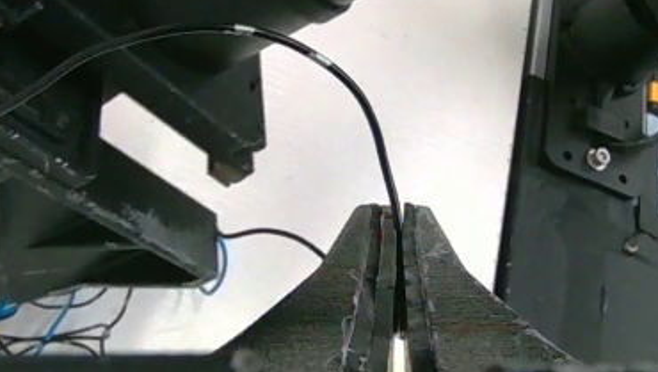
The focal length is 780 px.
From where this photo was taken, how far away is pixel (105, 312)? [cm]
33.7 centimetres

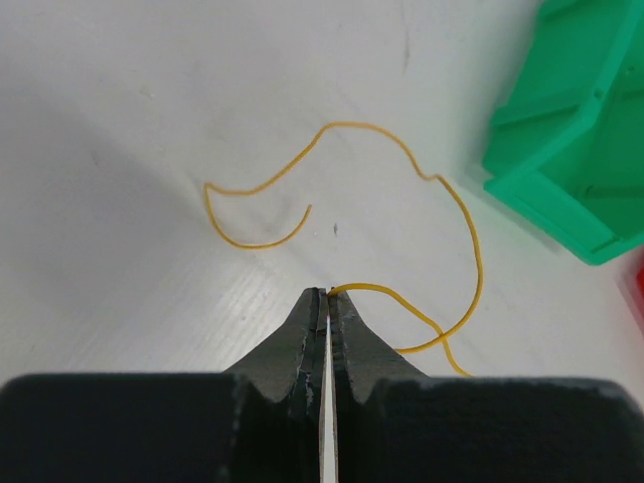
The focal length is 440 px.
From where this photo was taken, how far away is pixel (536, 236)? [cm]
33.4 centimetres

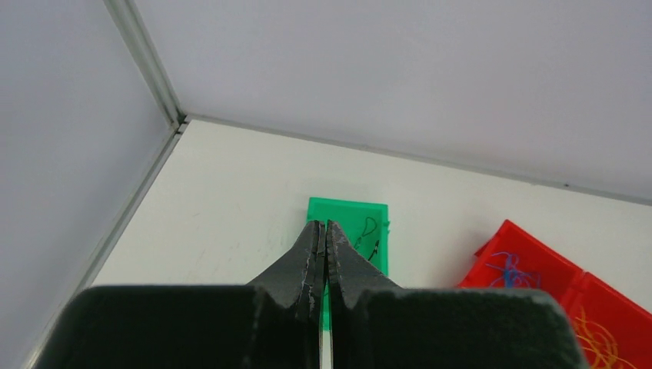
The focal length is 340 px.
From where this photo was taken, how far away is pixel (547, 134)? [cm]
56.6 centimetres

